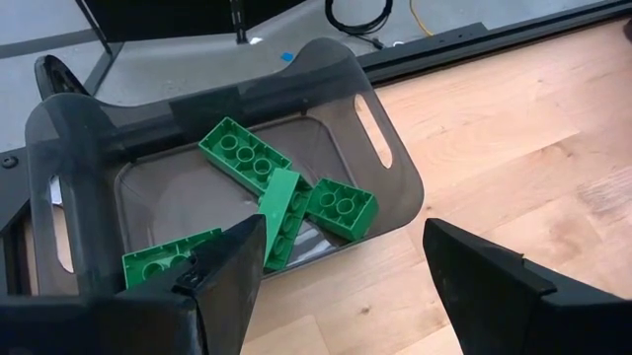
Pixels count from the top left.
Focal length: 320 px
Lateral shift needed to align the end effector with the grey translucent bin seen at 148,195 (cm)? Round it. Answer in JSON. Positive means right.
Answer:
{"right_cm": -14}
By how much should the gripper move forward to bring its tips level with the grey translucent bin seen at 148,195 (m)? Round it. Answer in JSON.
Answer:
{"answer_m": 0.13}
